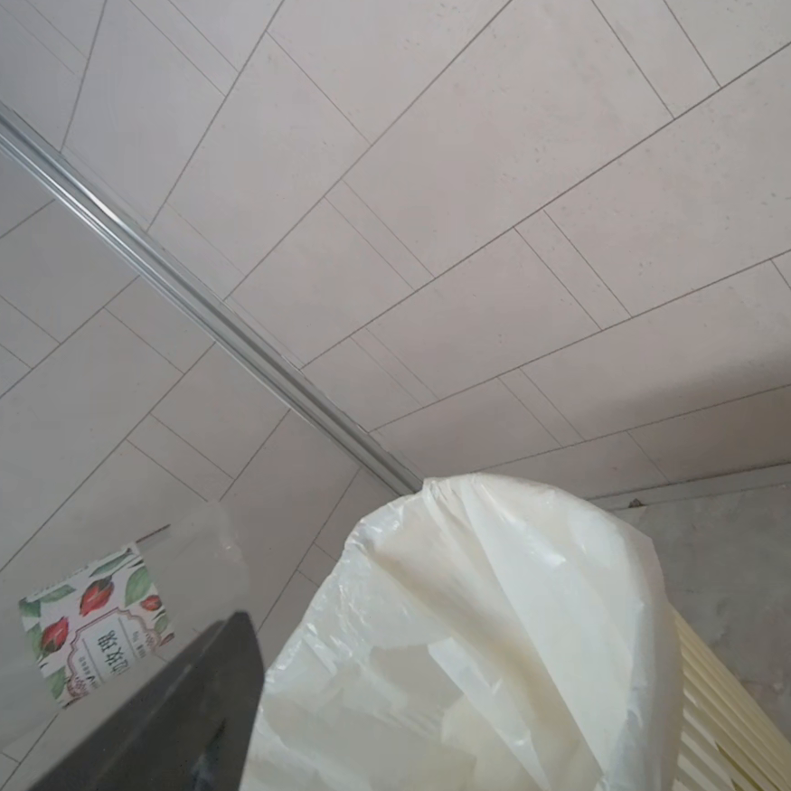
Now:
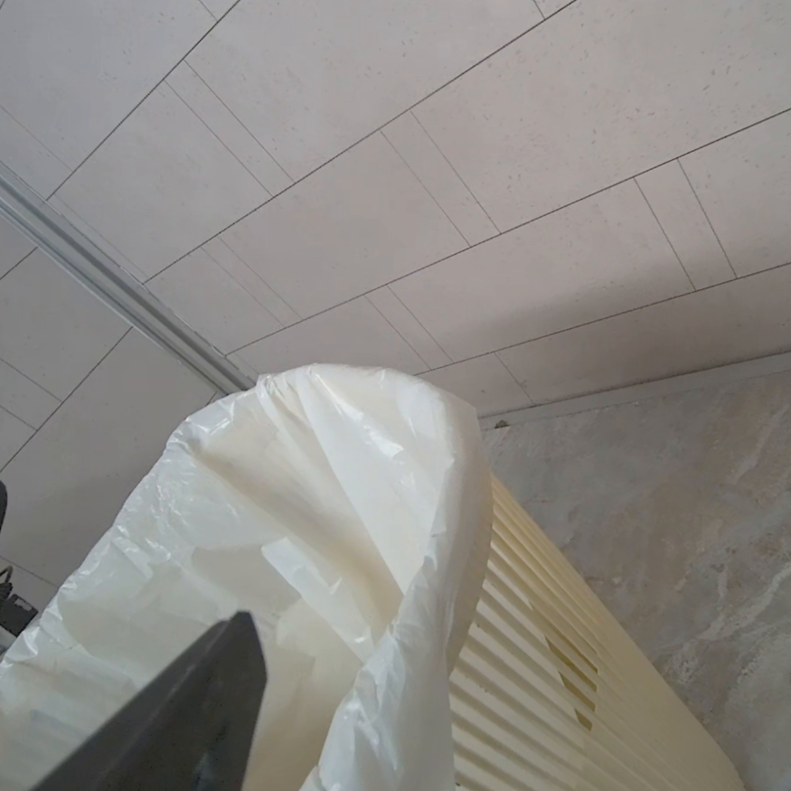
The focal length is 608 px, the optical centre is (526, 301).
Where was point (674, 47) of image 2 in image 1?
out of view
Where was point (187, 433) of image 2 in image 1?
[362, 534]
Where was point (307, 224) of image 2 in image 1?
[446, 314]
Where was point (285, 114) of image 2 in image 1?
[428, 219]
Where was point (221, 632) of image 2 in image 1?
on the gripper
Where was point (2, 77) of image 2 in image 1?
[195, 202]
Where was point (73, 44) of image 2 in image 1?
[252, 172]
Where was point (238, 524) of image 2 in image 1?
[410, 624]
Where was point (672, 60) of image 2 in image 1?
out of view
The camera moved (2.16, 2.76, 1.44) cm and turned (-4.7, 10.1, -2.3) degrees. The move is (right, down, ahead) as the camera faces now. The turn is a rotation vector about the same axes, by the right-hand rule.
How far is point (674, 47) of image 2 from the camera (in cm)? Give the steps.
In image 1: out of view, so can't triangulate
Depth by eye: about 40.8 cm
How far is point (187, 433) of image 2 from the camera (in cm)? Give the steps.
In image 1: (362, 534)
Lens distortion: small, but non-square pixels can throw off triangulation
Depth by eye: about 32.8 cm
